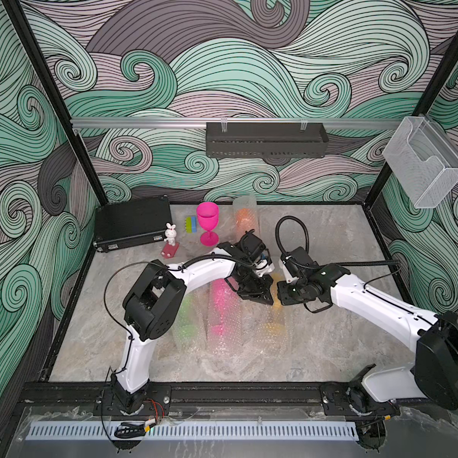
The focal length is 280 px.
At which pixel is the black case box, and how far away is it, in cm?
(147, 220), 116.0 cm
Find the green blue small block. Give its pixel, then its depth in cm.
(190, 223), 116.4 cm
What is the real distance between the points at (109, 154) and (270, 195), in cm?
69.0
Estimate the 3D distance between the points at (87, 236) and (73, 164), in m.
0.29
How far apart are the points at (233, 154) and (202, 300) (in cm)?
54.7
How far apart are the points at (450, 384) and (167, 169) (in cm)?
105.7
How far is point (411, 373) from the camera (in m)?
0.49
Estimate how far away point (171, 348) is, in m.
0.84
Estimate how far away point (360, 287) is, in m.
0.55
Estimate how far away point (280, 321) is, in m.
0.80
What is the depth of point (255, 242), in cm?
75.9
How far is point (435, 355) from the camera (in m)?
0.41
